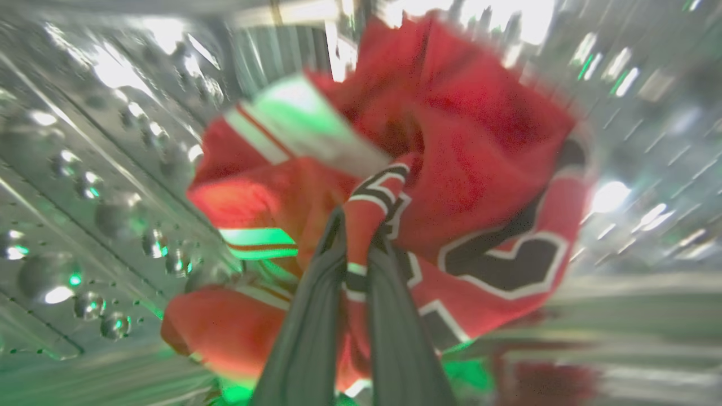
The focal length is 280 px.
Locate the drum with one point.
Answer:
(101,170)

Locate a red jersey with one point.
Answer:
[462,170]

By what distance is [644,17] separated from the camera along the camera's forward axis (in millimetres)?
209
